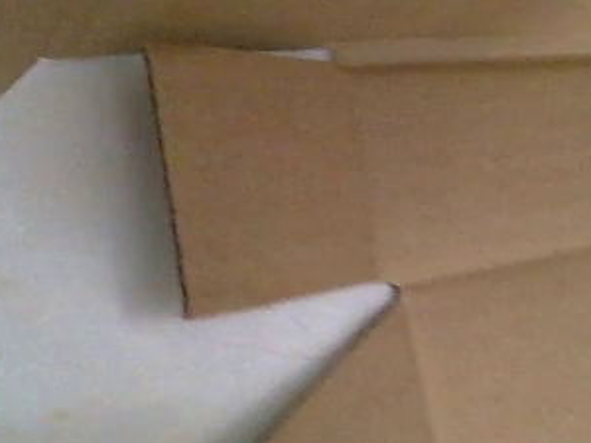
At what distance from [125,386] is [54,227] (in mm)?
29

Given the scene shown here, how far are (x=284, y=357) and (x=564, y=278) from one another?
7.6 centimetres

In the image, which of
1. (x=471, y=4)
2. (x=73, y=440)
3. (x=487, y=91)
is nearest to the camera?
(x=73, y=440)

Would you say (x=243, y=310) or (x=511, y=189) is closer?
(x=243, y=310)

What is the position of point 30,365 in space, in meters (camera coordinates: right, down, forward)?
(-0.042, 0.023, 0.122)

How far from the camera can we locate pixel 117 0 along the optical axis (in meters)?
0.114

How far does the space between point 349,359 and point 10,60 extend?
0.082m

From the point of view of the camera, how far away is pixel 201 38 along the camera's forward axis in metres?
0.137

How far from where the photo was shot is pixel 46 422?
122 millimetres

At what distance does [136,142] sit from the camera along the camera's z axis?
0.135m

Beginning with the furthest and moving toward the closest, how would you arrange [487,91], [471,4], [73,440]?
[487,91] → [471,4] → [73,440]

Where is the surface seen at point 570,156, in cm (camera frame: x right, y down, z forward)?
(6.6, -1.6, 18.6)

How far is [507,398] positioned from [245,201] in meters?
0.075

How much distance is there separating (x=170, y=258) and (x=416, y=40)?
0.071m

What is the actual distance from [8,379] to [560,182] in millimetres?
129

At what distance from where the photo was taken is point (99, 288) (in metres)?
0.129

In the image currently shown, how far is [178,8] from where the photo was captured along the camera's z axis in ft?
0.401

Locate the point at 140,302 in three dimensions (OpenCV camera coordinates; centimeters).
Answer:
(-2.6, 1.4, 13.2)

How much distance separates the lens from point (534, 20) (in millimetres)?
167

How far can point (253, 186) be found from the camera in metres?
0.139

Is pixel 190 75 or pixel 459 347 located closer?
pixel 190 75

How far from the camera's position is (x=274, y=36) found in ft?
0.473

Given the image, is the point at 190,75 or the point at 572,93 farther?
the point at 572,93
